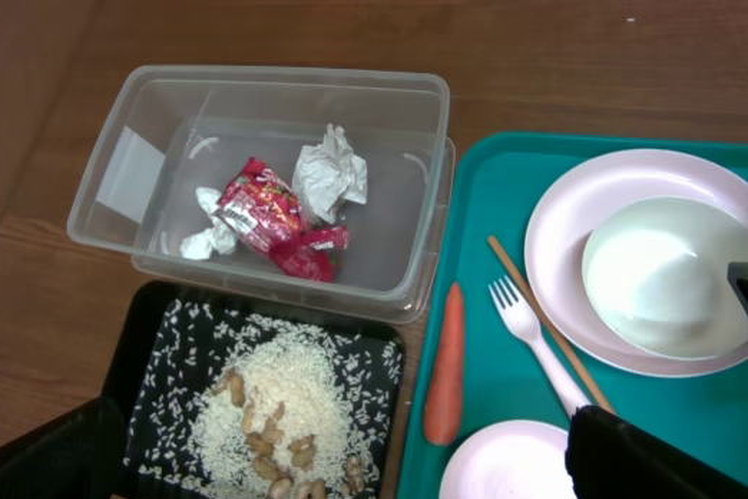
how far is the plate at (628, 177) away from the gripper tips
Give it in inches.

15.6 inches

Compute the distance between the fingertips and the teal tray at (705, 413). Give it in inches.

14.4 inches

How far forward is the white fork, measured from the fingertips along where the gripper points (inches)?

10.2 inches

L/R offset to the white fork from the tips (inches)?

Right: 5.4 inches

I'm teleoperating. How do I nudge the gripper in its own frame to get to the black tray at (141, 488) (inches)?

Left: 7.5 inches; down: 12.0 inches; forward: 8.6 inches

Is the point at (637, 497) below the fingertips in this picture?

Yes

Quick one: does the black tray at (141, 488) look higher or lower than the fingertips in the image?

Lower

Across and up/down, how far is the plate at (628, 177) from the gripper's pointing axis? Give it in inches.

Right: 9.4 inches; down: 1.5 inches

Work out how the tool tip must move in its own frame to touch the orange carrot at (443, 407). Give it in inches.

Right: 2.9 inches; down: 7.5 inches; forward: 8.0 inches

